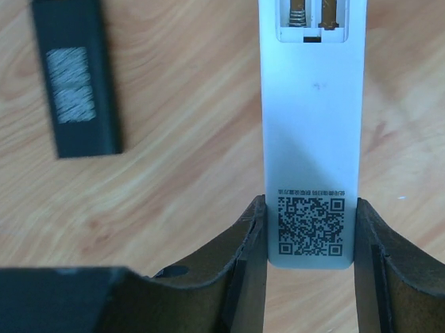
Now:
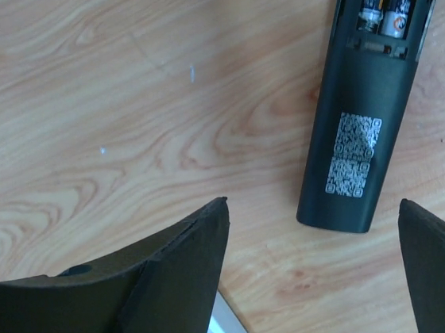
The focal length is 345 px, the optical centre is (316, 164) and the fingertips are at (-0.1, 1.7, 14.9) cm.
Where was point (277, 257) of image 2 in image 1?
[69, 211]
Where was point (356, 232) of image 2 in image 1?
[107, 154]
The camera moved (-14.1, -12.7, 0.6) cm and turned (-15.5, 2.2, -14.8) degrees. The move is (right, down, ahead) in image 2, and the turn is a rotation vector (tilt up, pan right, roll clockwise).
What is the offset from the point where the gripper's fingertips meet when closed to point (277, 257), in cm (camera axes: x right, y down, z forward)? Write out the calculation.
Same point in image 1: (69, 211)
Lens distortion: small
With the camera's turn undone = (69, 211) rotated by (15.5, -2.2, 14.8) degrees = (50, 48)
Disparity in x = 50 - 277 = -227 px
Pixels from centre = 50 - 316 = -266 px
Depth = (focal length * move right - pixels from centre * move ahead) / disparity = (345 * (-14.1) - (-266) * 0.6) / (-227) = (-4864.5 - (-159.6)) / (-227) = -4704.9 / (-227) = 20.7 cm
Right of the camera = (x - centre x) * depth / focal length = (277 - 316) * 20.7 / 345 = -2.3 cm
Down from the camera = (y - centre y) * depth / focal length = (257 - 164) * 20.7 / 345 = 5.6 cm
Offset = (right, down, depth) - fingertips = (-2.3, 5.6, 20.7) - (-0.1, 1.7, 14.9) = (-2.2, 3.9, 5.8) cm
If I closed now, would that point be between the fingertips? no
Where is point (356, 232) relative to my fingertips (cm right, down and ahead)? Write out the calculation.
Same point in image 1: (107, 154)
Lens distortion: small
With the camera's turn undone = (107, 154) rotated by (15.5, -2.2, 14.8) degrees = (96, -5)
Disparity in x = 96 - 356 = -260 px
Pixels from centre = 96 - 316 = -220 px
Depth = (focal length * move right - pixels from centre * move ahead) / disparity = (345 * (-14.1) - (-220) * 0.6) / (-260) = (-4864.5 - (-132)) / (-260) = -4732.5 / (-260) = 18.2 cm
Right of the camera = (x - centre x) * depth / focal length = (356 - 316) * 18.2 / 345 = 2.1 cm
Down from the camera = (y - centre y) * depth / focal length = (232 - 164) * 18.2 / 345 = 3.6 cm
Offset = (right, down, depth) - fingertips = (2.1, 3.6, 18.2) - (-0.1, 1.7, 14.9) = (2.2, 1.9, 3.3) cm
If I closed now, would that point be between the fingertips? no
